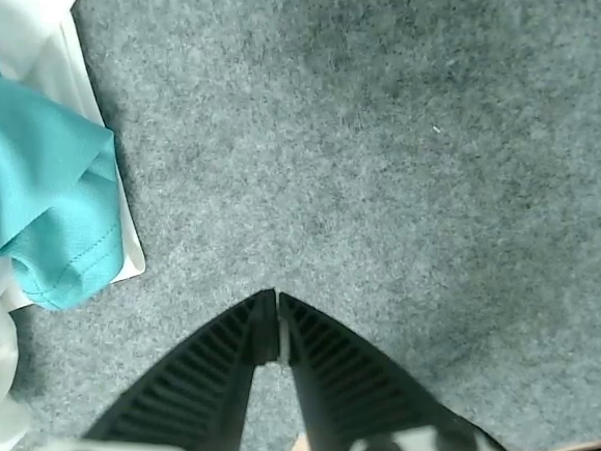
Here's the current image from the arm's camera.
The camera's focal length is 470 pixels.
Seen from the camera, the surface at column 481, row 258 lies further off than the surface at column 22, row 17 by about 0.043 metres.
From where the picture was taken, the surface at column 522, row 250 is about 0.218 metres away.
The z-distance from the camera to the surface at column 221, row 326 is 0.113 metres.
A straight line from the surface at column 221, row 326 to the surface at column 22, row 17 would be 0.148 metres long.
